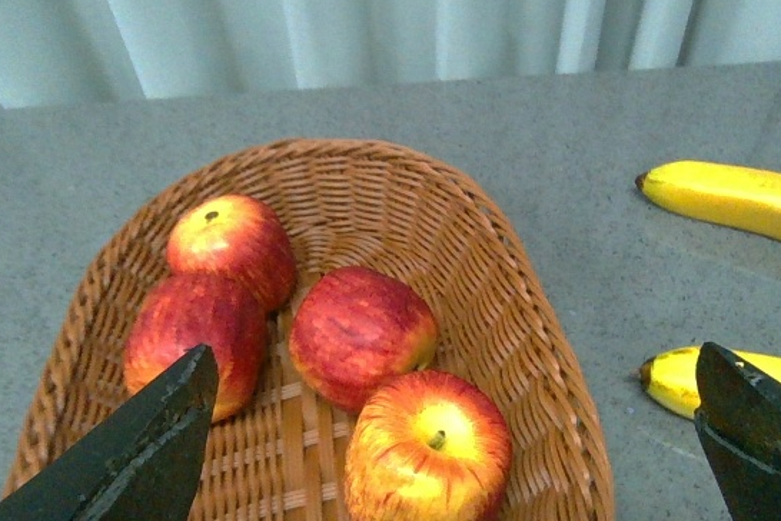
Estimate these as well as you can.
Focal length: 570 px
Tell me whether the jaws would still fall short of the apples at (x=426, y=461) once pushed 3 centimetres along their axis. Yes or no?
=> yes
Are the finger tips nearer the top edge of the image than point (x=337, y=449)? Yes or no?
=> yes
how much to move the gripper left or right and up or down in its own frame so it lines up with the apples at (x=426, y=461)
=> 0.3 centimetres to the right; 11.1 centimetres down
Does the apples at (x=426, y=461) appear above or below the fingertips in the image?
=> below
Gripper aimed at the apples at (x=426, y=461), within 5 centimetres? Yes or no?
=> no
